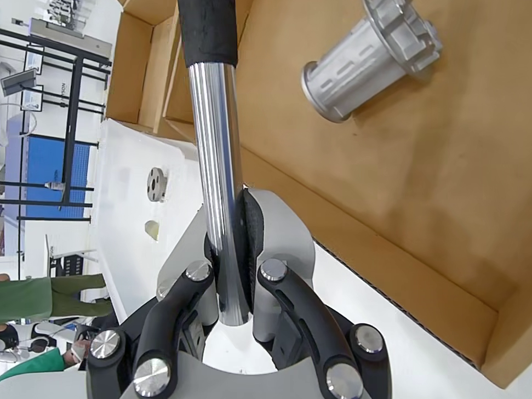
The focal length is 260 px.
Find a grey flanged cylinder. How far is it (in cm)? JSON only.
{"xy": [393, 44], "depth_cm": 11.3}
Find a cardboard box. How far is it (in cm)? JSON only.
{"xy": [473, 191], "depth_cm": 12.6}
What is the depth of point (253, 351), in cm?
25.4
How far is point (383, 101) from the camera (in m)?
0.165
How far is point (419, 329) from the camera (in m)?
0.144
